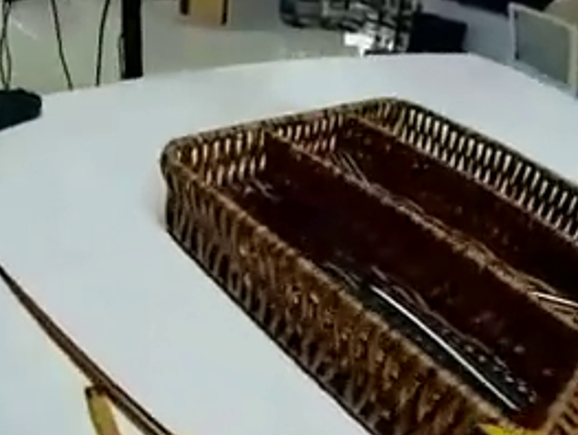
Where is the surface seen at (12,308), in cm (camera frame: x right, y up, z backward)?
(-14.1, -4.7, -20.4)

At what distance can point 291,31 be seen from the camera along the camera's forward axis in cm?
475.2

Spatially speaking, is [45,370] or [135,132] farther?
[135,132]

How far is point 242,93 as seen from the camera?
539 millimetres

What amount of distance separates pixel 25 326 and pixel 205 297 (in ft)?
0.32

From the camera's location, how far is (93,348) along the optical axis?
0.644 feet

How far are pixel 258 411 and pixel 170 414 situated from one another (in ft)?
0.12

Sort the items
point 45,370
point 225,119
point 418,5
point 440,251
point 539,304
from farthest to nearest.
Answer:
1. point 418,5
2. point 225,119
3. point 440,251
4. point 539,304
5. point 45,370

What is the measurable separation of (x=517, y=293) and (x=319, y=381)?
10.6 centimetres

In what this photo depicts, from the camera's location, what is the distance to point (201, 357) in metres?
0.21

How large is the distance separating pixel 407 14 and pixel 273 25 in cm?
146.4

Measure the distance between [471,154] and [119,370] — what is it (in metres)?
0.33

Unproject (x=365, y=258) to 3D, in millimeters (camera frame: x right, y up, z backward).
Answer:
(46, -24, -273)

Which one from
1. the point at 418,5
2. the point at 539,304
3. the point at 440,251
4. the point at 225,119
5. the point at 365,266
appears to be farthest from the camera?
the point at 418,5

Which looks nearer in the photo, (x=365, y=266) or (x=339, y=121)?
(x=365, y=266)

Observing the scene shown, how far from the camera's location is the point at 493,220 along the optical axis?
298mm

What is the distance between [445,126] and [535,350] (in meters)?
0.24

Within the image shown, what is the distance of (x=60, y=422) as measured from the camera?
0.516 feet

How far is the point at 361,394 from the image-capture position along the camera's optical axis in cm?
18.5

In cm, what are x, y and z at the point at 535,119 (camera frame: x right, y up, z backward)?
(39.2, 15.2, -64.8)

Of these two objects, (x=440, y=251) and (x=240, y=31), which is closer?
(x=440, y=251)

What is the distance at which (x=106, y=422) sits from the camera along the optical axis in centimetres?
16.2

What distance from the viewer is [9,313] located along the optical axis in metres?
0.20
